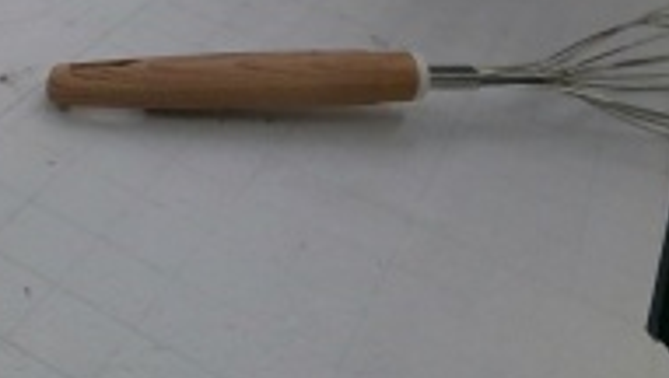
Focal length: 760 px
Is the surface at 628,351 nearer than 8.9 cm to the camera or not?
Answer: No
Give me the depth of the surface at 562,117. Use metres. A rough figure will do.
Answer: 0.31 m
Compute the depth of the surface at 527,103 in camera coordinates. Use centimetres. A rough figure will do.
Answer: 31 cm
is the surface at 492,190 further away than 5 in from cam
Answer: Yes
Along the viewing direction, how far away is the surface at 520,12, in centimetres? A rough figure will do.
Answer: 37 cm
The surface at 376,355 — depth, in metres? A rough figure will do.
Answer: 0.19 m
